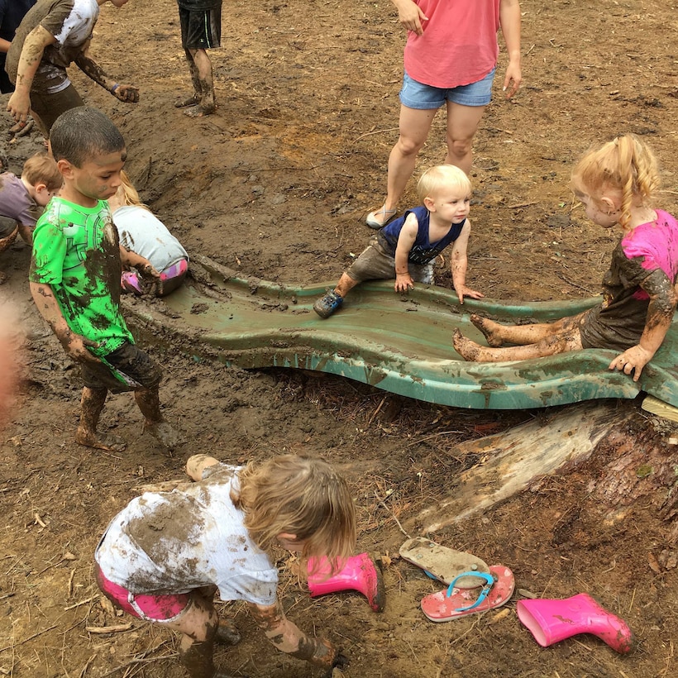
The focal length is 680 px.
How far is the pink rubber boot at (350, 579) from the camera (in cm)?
281.2
